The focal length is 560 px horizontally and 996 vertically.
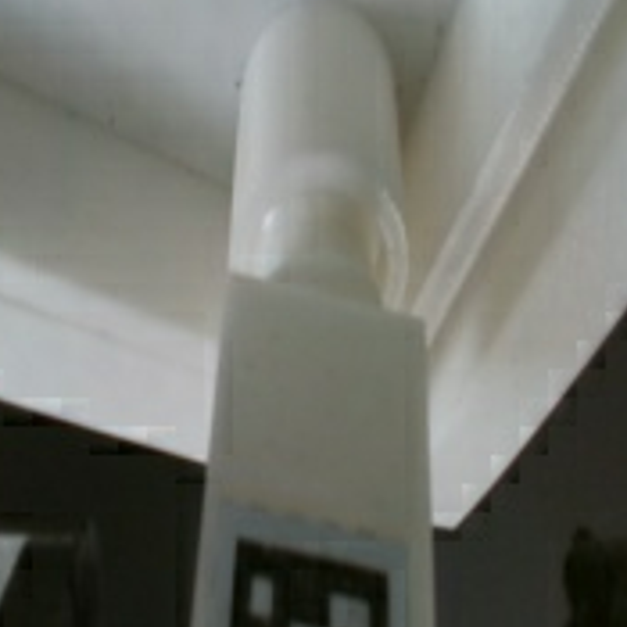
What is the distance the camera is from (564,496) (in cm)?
20.2

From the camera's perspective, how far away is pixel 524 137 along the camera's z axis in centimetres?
9.3

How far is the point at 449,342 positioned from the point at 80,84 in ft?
0.269

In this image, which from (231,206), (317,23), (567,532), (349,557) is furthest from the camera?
(567,532)

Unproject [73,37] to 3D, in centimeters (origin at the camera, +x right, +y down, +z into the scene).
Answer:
(-4.8, -3.1, 11.1)

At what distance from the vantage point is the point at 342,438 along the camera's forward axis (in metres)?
0.080

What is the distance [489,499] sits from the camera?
20.2 centimetres

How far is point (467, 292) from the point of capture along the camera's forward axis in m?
0.110

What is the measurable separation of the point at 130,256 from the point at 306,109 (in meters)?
0.041

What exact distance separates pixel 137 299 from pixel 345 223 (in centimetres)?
4.3

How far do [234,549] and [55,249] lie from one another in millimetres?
56

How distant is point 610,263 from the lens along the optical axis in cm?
10.5

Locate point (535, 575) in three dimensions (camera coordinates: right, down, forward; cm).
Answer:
(8.7, 5.8, 22.9)

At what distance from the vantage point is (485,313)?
0.368 feet

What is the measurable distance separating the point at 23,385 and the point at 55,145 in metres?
0.030

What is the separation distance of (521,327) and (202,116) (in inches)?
2.76

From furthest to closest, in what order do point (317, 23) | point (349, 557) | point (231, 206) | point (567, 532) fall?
point (567, 532), point (231, 206), point (317, 23), point (349, 557)

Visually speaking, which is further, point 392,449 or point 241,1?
point 241,1

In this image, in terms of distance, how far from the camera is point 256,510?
0.076 metres

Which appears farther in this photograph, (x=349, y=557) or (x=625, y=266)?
(x=625, y=266)

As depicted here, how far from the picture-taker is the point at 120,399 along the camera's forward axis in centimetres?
12.2

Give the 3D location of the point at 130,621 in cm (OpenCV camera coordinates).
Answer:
(-7.8, 7.4, 24.4)

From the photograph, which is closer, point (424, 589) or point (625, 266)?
point (424, 589)
